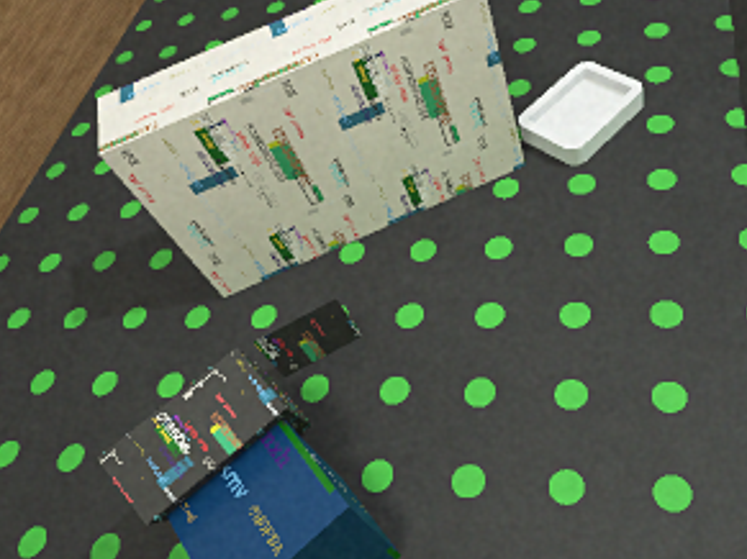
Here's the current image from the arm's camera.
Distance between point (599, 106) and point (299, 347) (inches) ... 11.7
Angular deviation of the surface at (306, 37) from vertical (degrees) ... 90
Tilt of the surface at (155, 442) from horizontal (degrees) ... 27
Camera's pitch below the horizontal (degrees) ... 49
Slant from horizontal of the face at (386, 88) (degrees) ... 90
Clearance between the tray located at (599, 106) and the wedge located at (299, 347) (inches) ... 7.9
